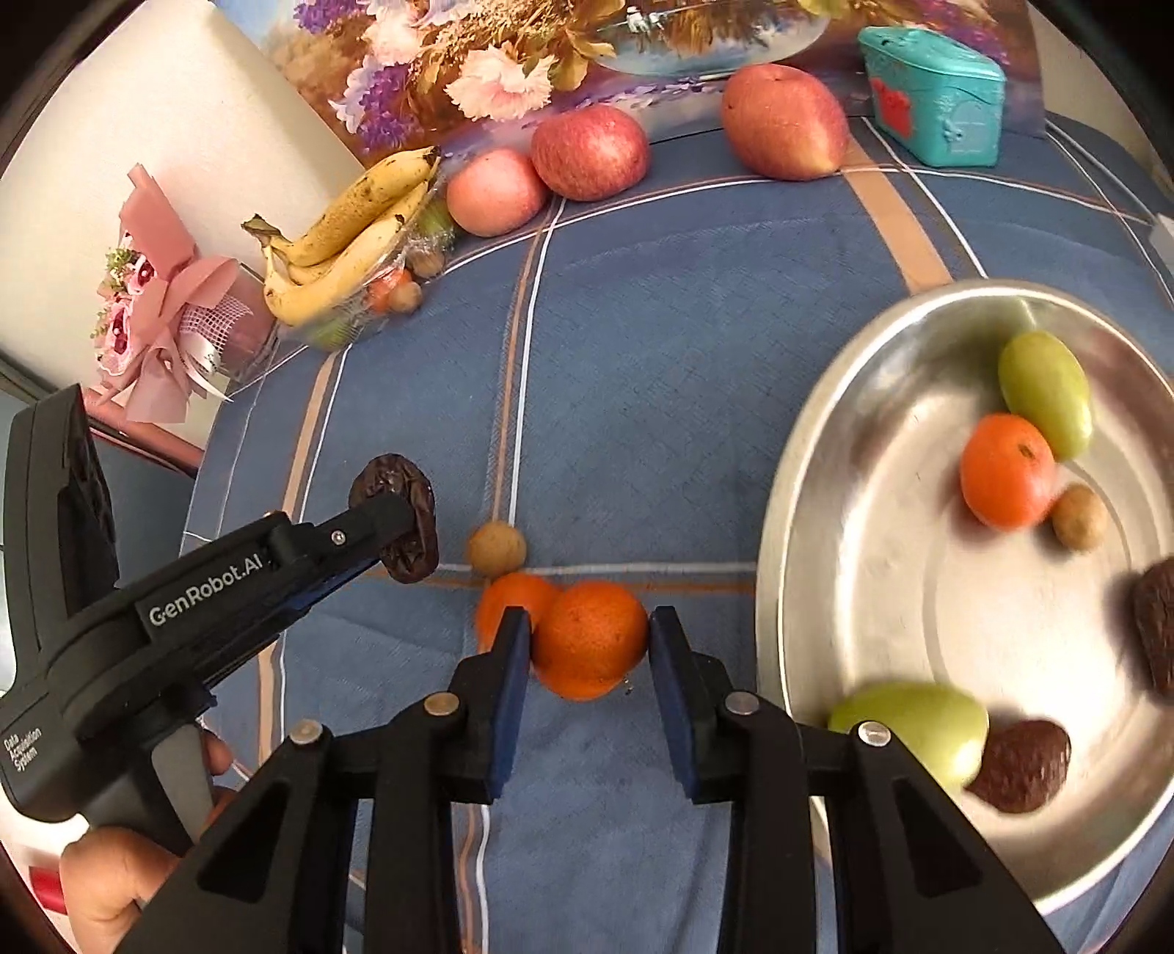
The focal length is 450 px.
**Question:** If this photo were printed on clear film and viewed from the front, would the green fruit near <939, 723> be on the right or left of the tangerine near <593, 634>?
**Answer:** Right

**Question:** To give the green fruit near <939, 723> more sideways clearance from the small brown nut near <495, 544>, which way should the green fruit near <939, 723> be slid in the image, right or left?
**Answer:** Right

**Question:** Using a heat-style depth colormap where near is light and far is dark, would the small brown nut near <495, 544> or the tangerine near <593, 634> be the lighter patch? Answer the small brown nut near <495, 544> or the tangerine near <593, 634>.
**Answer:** The tangerine

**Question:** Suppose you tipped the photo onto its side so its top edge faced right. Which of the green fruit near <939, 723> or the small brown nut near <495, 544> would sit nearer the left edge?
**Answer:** The green fruit

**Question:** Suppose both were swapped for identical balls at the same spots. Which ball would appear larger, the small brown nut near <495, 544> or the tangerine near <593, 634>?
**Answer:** The tangerine

